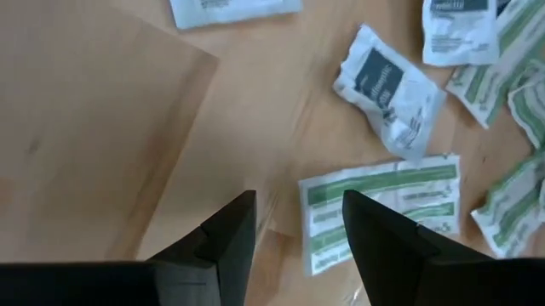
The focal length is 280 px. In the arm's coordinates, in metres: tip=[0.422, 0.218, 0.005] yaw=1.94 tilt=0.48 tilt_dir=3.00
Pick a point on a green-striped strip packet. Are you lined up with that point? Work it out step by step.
Green-striped strip packet: pixel (404, 179)
Where the gripper would land: (297, 197)
Offset right in the image ≈ 0.053 m
Offset up in the image ≈ 0.007 m
Image right, in the arm's axes = (cos(yaw), sin(yaw)) = (cos(1.94), sin(1.94)) = (-0.361, 0.933)
Image up, in the arm's axes = (-sin(yaw), cos(yaw)) = (-0.933, -0.361)
Move = offset right × image right + offset up × image up = 0.053 × (-0.361, 0.933) + 0.007 × (-0.933, -0.361) = (-0.026, 0.047) m
Goal = tip + move = (0.422, 0.218) + (-0.026, 0.047) = (0.396, 0.265) m
Length of the move = √((-0.026)² + 0.047²) = 0.054 m
Lined up (within 0.02 m)? 0.054 ≥ 0.02, so no
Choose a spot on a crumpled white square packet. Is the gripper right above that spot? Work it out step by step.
Crumpled white square packet: pixel (387, 89)
Where the gripper would land: (297, 197)
Offset right in the image ≈ 0.044 m
Offset up in the image ≈ 0.050 m
Image right, in the arm's axes = (cos(yaw), sin(yaw)) = (cos(1.94), sin(1.94)) = (-0.361, 0.933)
Image up, in the arm's axes = (-sin(yaw), cos(yaw)) = (-0.933, -0.361)
Move = offset right × image right + offset up × image up = 0.044 × (-0.361, 0.933) + 0.050 × (-0.933, -0.361) = (-0.063, 0.023) m
Goal = tip + move = (0.422, 0.218) + (-0.063, 0.023) = (0.359, 0.241) m
Length of the move = √((-0.063)² + 0.023²) = 0.067 m
Lined up (within 0.02 m)? 0.067 ≥ 0.02, so no
